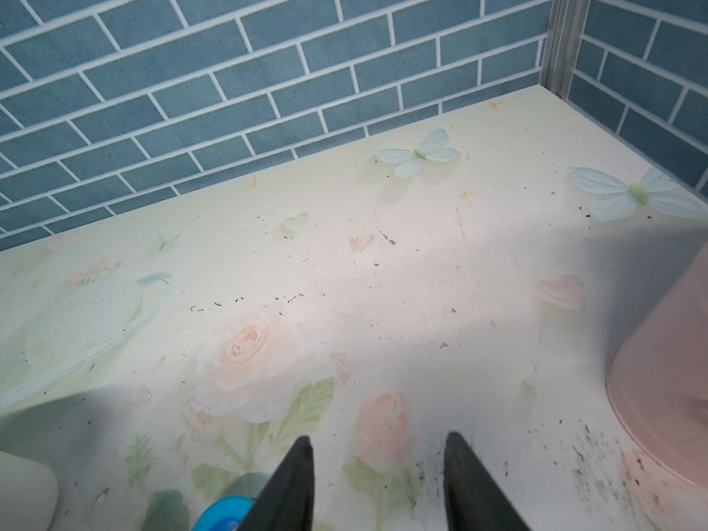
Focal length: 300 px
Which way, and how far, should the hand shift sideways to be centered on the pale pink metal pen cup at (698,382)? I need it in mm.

143 right

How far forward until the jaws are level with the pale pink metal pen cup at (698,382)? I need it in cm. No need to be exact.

4

